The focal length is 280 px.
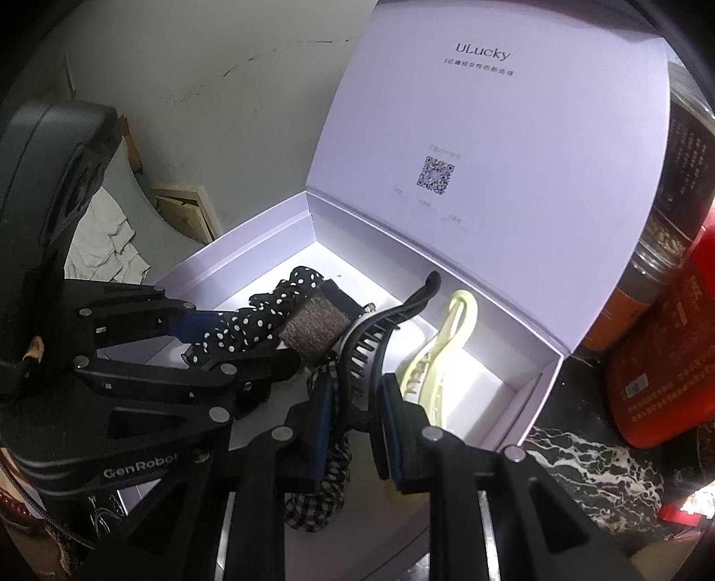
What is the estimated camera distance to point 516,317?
121mm

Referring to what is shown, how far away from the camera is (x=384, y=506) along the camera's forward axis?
4.79 inches

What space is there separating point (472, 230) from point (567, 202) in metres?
0.054

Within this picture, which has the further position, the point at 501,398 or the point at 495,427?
the point at 501,398

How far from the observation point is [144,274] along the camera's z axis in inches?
23.53

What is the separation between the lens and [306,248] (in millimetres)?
245

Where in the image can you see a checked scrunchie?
[322, 487]

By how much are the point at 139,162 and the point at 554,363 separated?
3.929 feet

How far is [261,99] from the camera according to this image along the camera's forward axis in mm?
324

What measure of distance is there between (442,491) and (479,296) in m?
0.106

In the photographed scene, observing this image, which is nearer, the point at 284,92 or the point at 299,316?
the point at 299,316

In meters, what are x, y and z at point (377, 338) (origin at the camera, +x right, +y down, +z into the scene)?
(0.011, 0.014, 0.125)

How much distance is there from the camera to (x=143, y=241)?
1.926 ft

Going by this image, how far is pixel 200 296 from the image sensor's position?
0.195m

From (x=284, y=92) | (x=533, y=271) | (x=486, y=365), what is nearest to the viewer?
(x=533, y=271)

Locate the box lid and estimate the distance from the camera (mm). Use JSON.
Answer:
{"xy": [492, 134], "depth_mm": 106}

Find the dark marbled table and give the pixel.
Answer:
(581, 469)

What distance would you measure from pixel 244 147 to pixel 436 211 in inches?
17.87

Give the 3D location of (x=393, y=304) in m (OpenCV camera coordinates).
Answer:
(0.028, -0.003, 0.199)

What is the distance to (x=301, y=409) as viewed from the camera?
0.093 metres
